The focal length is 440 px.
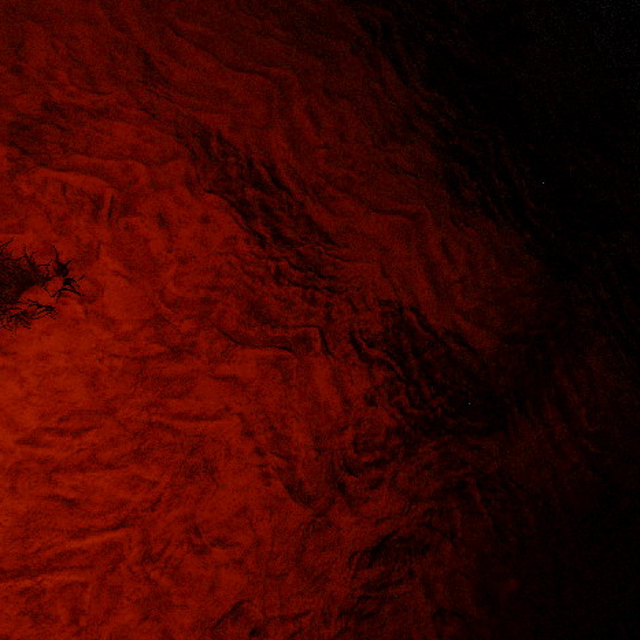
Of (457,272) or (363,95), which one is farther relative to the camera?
(363,95)

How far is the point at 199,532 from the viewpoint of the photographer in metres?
2.22

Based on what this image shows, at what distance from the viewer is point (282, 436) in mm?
2486

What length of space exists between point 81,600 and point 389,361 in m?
1.94

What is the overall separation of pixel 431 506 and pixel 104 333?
2076 millimetres

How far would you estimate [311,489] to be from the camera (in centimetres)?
243

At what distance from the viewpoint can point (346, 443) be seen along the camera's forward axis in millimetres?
2581

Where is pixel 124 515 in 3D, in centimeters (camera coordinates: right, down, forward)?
(-89, 91, 213)

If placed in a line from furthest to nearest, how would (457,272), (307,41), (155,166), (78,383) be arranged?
(307,41), (457,272), (155,166), (78,383)

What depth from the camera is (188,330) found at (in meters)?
2.48

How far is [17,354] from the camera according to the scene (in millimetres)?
2197

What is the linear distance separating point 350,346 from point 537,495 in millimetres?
1678

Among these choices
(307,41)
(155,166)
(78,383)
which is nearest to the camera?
(78,383)

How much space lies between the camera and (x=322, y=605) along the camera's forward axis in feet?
7.42

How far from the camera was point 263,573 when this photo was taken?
225 centimetres

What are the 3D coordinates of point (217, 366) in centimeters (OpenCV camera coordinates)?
(-55, 26, 248)

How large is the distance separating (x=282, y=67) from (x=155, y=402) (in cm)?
254

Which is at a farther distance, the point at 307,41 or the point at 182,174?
the point at 307,41

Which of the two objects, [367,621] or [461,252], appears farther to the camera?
[461,252]

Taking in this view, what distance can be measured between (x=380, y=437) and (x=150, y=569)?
52.9 inches

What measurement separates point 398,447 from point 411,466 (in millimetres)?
145

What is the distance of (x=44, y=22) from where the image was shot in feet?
9.07

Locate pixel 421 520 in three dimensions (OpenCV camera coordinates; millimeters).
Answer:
(618, 1194, 2575)
